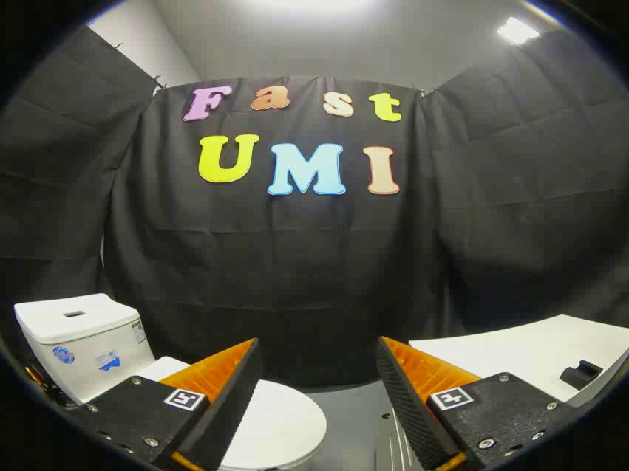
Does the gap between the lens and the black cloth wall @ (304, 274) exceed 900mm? yep
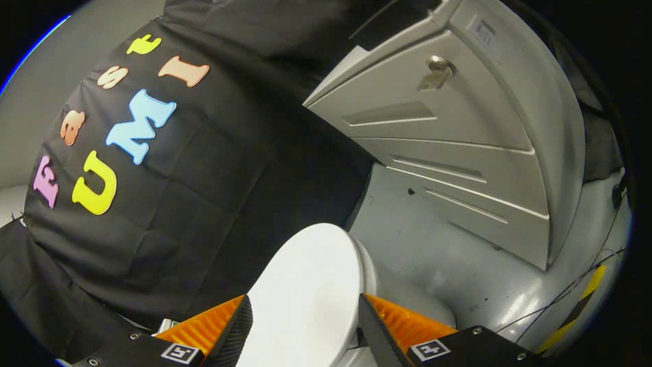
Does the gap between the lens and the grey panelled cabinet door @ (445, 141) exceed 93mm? yep
